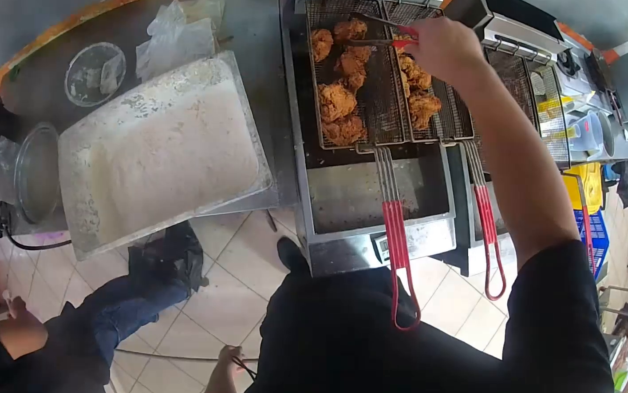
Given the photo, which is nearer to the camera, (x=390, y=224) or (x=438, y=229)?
(x=390, y=224)

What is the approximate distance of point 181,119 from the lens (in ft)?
2.109

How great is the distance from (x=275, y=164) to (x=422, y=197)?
41.0cm

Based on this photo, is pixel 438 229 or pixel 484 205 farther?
pixel 438 229

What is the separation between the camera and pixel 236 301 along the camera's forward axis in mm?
1439

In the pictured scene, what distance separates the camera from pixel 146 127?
2.046 ft

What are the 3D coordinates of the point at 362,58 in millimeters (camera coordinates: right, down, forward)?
(108, -313, 556)

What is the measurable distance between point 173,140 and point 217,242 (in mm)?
887

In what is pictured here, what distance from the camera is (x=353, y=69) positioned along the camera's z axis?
0.578 meters

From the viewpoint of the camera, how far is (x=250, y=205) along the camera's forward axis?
65.1 cm

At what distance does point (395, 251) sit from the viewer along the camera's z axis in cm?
38.7

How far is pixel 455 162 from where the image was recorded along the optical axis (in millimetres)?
655

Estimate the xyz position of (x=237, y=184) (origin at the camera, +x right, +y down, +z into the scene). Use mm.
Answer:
(-184, -29, 642)

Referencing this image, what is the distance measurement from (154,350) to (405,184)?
1.877 m

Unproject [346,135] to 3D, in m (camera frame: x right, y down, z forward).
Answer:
(0.069, -0.130, 0.574)

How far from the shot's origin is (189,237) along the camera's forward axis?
1372mm

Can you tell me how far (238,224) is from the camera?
4.717 ft

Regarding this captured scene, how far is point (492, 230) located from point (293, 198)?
1.484 ft

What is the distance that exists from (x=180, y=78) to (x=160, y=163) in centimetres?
23.1

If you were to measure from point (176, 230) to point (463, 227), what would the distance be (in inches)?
52.88
